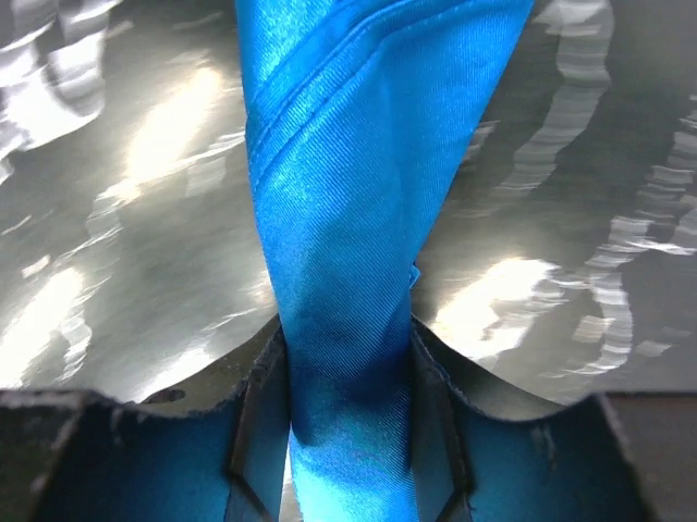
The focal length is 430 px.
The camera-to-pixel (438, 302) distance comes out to 6 in.
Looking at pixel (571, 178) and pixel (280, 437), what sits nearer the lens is pixel (280, 437).
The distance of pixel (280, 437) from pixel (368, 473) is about 1 in.
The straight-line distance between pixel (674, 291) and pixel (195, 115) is 7 in.
